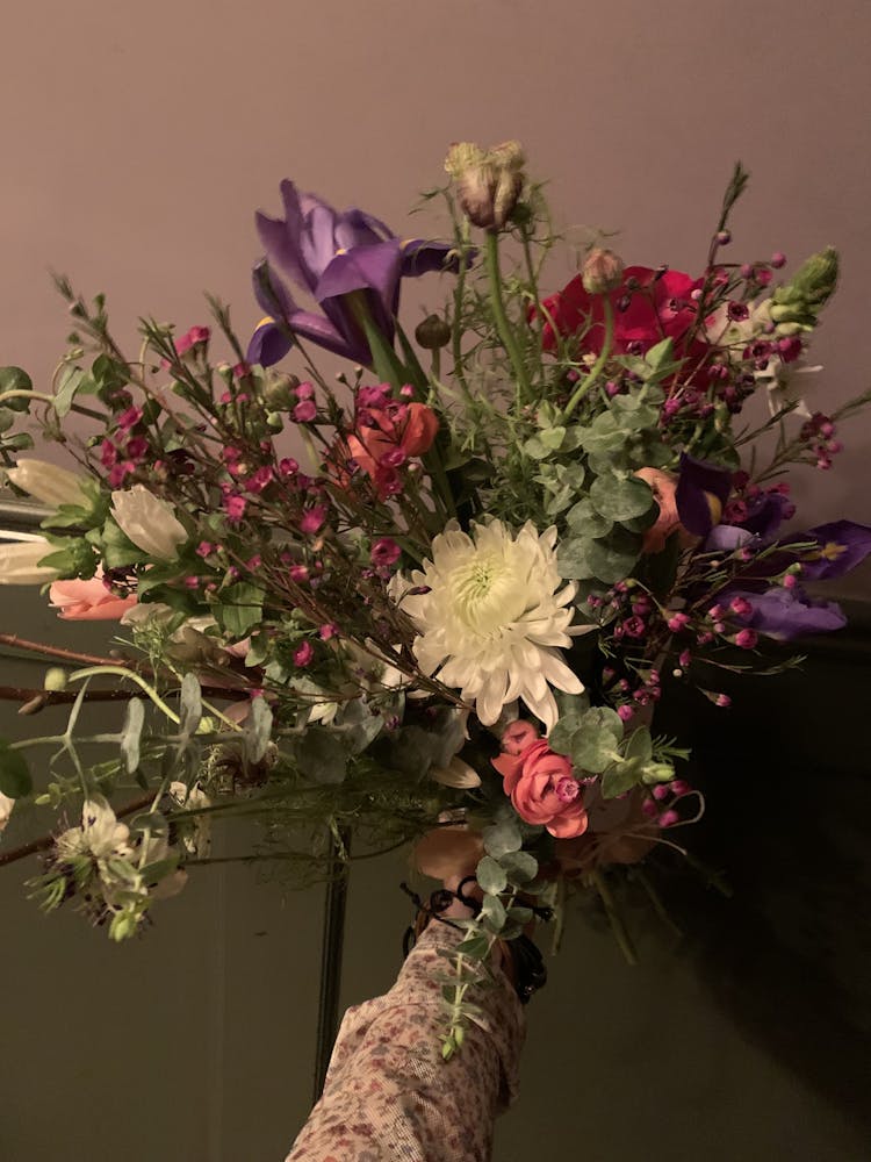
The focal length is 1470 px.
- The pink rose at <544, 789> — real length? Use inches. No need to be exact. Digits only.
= 2
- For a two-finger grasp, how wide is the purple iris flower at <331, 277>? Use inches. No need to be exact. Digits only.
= 4
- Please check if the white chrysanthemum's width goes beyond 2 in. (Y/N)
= Y
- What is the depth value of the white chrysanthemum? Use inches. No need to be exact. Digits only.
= 26
